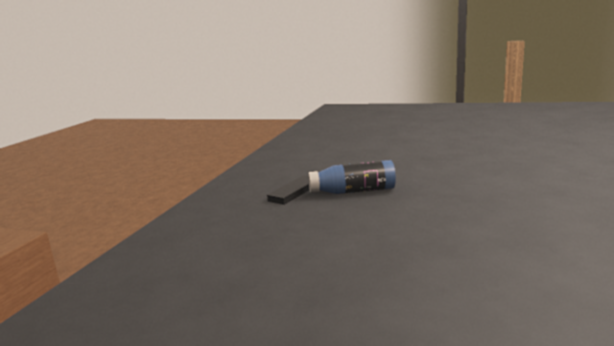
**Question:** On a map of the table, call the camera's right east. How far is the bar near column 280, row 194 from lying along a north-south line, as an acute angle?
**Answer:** About 35 degrees.

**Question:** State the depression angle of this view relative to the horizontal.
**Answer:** About 18 degrees.

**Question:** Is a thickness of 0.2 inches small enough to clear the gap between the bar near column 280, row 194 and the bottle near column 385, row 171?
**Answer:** Yes.

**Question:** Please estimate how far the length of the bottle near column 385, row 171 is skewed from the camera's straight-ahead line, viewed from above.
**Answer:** About 85 degrees.

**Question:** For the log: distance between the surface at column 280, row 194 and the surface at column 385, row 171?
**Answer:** About 6.2 inches.

